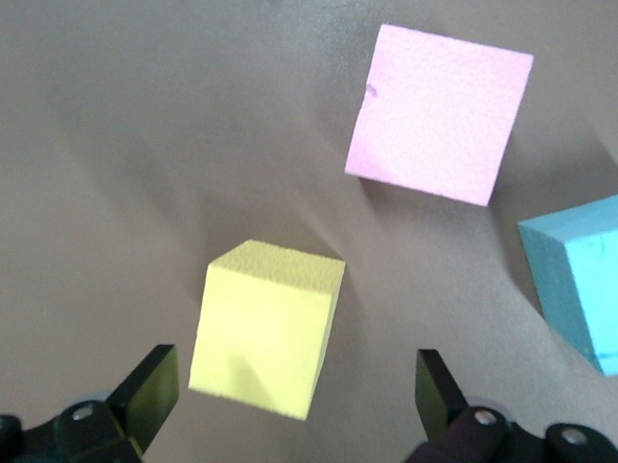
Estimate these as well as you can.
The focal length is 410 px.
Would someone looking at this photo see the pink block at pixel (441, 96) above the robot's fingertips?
Yes.
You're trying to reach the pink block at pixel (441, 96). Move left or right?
Right.
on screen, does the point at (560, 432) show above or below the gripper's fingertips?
In the 2D image, the point at (560, 432) is below the gripper's fingertips.
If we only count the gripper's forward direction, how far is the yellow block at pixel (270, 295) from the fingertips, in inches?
0.8 inches forward.
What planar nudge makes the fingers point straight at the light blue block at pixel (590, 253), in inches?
I'd say 4.6 inches to the right and 1.9 inches up.
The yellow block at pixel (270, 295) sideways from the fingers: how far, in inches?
Should be 0.5 inches to the left.
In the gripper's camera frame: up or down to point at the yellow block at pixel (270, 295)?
Camera frame says up.
